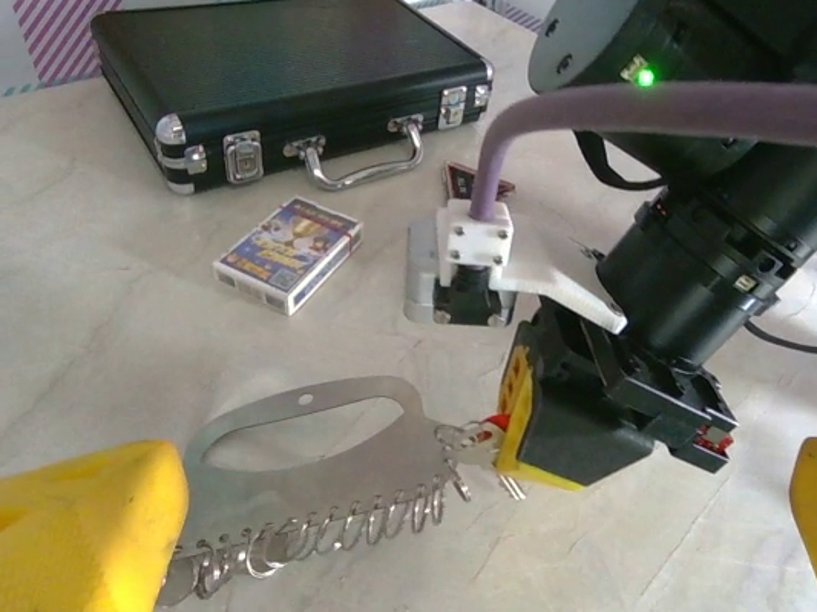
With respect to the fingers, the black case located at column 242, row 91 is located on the left.
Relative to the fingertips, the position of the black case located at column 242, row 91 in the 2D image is higher.
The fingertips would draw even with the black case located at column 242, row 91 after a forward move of 39 cm.
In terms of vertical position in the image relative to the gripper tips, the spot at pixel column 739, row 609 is further down.
